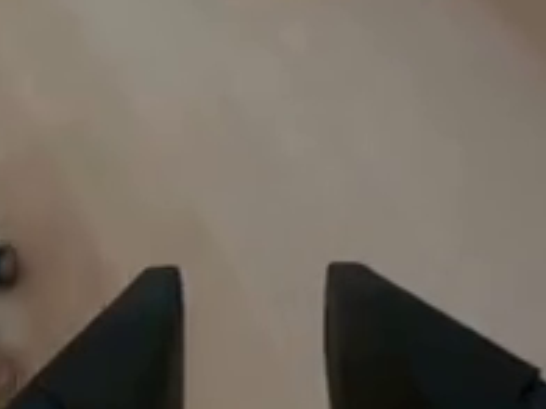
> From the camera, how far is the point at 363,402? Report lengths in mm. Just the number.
90
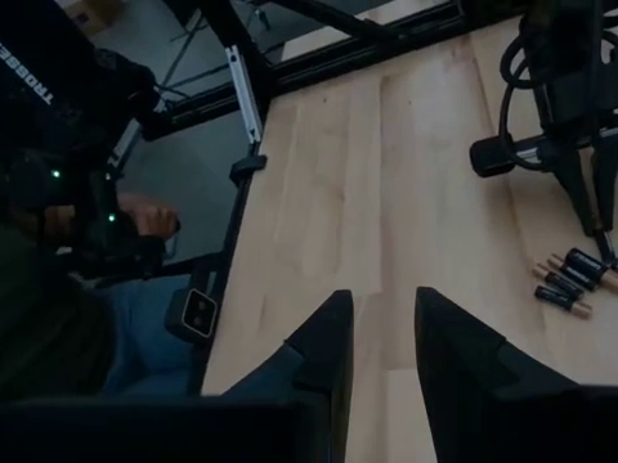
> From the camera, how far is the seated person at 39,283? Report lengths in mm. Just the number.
629
